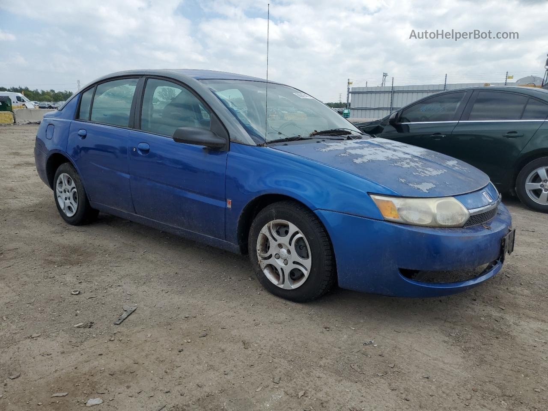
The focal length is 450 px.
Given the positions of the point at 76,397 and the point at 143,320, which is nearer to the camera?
the point at 76,397

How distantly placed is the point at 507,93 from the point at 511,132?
21.9 inches

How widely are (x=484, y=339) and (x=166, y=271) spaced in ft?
7.47

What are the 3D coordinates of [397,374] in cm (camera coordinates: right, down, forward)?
(61, 84, 224)

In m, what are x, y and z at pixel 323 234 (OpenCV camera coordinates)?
(0.30, 0.18, 2.74)

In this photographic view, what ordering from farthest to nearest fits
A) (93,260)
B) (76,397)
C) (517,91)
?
(517,91) → (93,260) → (76,397)

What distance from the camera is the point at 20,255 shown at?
150 inches

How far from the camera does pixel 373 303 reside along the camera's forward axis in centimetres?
303

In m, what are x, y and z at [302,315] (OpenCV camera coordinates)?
(0.18, 0.69, 2.82)

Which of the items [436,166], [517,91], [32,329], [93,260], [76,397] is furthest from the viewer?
[517,91]

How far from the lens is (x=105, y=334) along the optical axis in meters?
2.59

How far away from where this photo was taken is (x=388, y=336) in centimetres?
261

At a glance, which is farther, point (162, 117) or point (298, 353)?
point (162, 117)

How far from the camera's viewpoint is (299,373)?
2232 mm

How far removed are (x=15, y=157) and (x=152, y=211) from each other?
738 centimetres

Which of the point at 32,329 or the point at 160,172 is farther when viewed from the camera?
the point at 160,172

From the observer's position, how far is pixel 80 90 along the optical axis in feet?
14.9

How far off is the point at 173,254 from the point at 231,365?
1.77 meters

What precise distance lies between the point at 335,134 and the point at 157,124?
4.77 ft

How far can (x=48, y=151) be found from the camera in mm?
4645

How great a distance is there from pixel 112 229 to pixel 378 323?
2952 millimetres

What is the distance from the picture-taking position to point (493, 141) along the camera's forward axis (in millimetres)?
5738

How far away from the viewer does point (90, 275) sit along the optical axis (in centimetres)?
344
